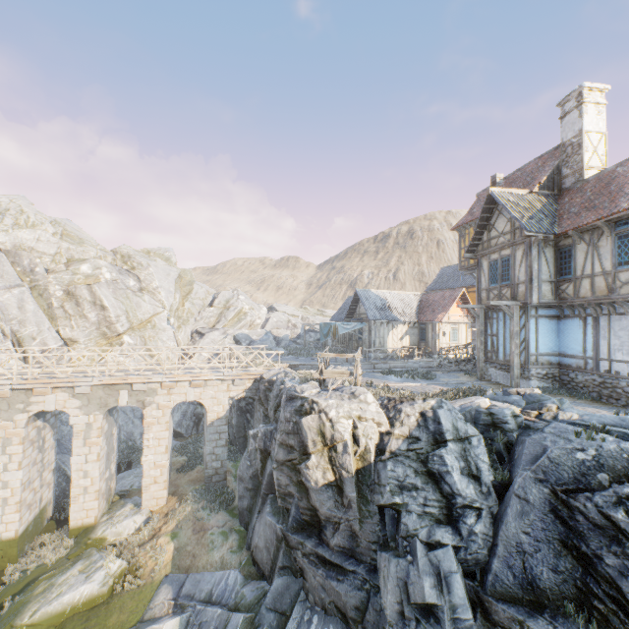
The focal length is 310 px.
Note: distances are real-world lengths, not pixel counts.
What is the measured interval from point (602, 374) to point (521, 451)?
7.39 metres

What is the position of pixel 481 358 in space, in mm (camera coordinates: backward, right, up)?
(-17250, 9137, -2399)

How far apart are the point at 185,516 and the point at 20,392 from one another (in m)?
9.41

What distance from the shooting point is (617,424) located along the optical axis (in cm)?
863

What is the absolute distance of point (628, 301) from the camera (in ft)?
38.5

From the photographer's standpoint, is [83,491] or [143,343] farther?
[143,343]

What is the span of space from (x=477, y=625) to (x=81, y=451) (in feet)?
55.1

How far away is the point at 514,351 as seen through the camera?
14680 mm

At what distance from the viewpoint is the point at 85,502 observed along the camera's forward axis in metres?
15.0

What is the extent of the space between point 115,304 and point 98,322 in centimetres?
234

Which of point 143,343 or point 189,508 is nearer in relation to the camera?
point 189,508

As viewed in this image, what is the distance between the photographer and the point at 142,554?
1312 cm

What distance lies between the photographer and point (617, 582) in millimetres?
6277

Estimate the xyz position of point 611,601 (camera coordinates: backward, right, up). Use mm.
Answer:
(-6312, 5967, -5770)

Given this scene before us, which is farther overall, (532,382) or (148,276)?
(148,276)

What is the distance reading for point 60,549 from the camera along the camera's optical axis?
46.4 ft

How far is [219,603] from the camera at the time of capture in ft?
35.5

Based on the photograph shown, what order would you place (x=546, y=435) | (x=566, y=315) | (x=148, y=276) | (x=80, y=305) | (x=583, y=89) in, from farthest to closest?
(x=148, y=276), (x=80, y=305), (x=583, y=89), (x=566, y=315), (x=546, y=435)

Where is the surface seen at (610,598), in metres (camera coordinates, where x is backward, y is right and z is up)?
(-6.34, 5.97, -5.72)

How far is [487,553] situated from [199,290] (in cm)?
3929

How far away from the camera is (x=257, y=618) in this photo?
10.2 meters

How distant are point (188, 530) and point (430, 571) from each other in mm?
11289

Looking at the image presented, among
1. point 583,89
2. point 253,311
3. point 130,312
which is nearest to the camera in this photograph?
point 583,89
